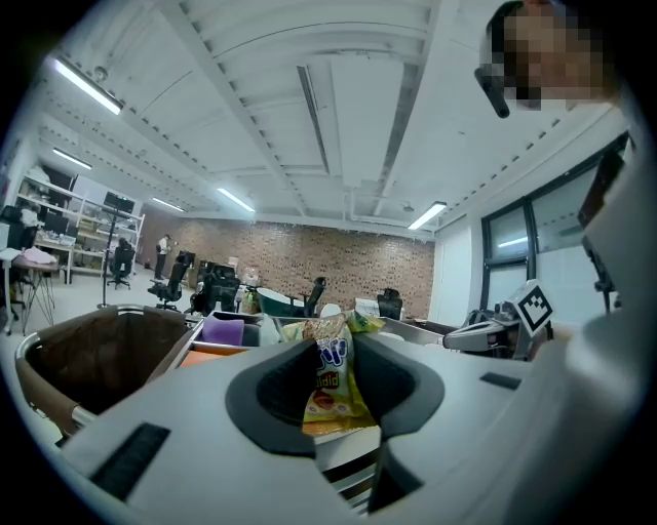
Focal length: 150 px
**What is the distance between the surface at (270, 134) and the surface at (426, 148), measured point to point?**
approx. 6.4 ft

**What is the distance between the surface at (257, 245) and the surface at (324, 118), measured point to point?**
approx. 11.0 ft

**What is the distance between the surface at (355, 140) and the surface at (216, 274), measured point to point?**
approx. 7.3 ft

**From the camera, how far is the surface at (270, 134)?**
approx. 5.2 ft

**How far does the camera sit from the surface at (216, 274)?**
approx. 5.7 ft

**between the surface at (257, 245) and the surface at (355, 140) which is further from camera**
the surface at (257, 245)

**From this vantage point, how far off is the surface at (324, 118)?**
approx. 3.9 ft

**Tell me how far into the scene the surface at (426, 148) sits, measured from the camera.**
approx. 4.7 ft

